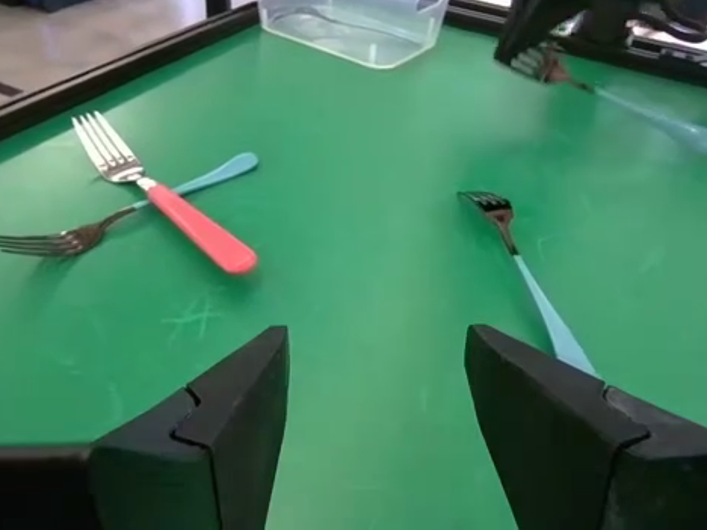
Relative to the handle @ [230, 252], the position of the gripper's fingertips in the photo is lower.
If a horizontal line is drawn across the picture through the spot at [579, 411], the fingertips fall above it.
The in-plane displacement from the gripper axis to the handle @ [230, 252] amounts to 67 millimetres to the left and 30 millimetres down.
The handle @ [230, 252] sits 172 millimetres from the gripper's fingertips.
